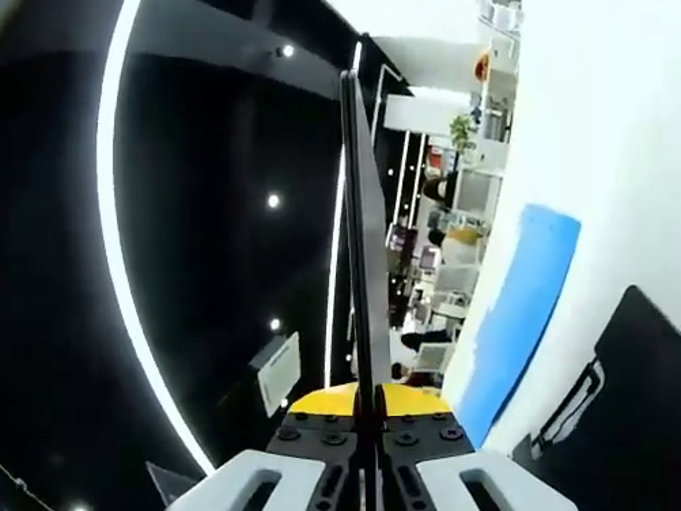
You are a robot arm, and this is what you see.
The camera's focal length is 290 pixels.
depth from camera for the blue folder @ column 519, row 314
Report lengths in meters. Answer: The blue folder @ column 519, row 314 sits about 0.36 m away.
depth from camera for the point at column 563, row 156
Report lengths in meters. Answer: The point at column 563, row 156 sits about 0.29 m away.
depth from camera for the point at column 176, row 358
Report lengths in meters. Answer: The point at column 176, row 358 sits about 2.44 m away.
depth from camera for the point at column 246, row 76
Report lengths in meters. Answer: The point at column 246, row 76 sits about 2.52 m away.
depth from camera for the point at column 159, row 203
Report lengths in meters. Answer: The point at column 159, row 203 sits about 2.08 m away.
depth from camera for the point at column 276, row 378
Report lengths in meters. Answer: The point at column 276, row 378 sits about 3.80 m away.
